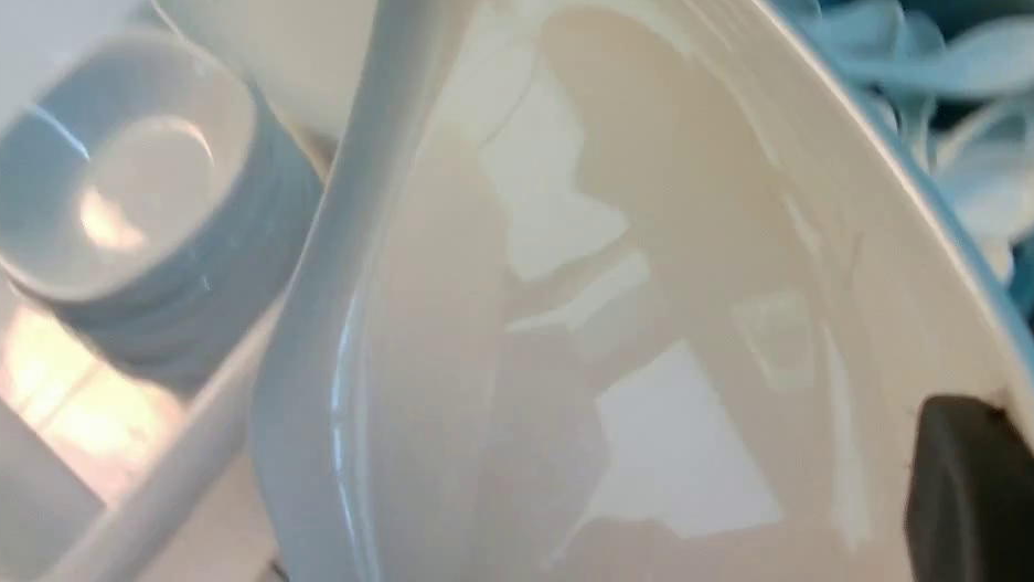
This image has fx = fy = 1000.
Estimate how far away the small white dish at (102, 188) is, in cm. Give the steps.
Actual span: about 12.3 cm
Edge pixels: (18, 287), (224, 66)
Apparent span = sqrt((224 - 18)^2 + (287 - 66)^2) = 302 px
Depth = focal length * actual span / apparent span = 1000 * 12.3 / 302 = 40.7 cm
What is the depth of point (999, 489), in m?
0.085
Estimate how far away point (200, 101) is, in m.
0.452
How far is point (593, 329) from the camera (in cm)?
18.1
